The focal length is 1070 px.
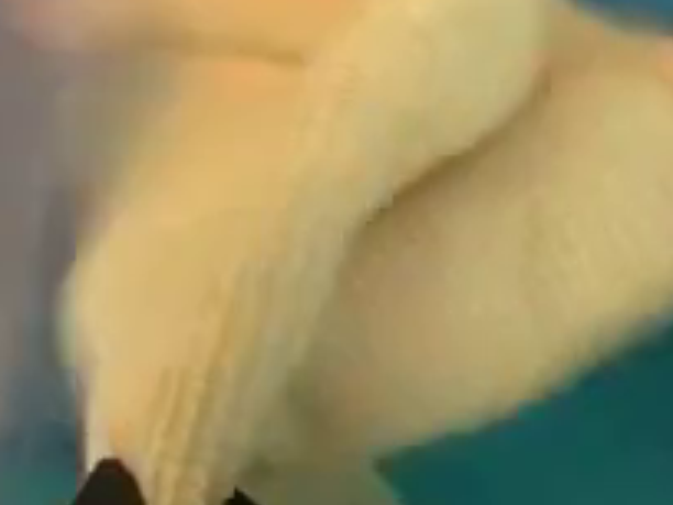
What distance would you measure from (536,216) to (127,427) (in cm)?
5.1

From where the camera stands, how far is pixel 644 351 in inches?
6.95

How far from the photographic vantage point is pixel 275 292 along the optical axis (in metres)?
0.10

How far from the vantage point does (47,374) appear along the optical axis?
287 mm

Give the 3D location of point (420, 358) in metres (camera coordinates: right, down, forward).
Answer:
(0.008, 0.012, 0.123)

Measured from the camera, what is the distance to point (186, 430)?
0.322ft

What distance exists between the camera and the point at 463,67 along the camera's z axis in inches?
4.47

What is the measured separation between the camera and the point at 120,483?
0.313 feet

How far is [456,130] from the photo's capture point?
11.6 cm

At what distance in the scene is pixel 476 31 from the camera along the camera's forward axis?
4.48 inches

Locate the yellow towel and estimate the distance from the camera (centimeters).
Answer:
(407, 229), 12.3 centimeters

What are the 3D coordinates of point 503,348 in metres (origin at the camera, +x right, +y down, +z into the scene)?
(0.017, 0.011, 0.125)
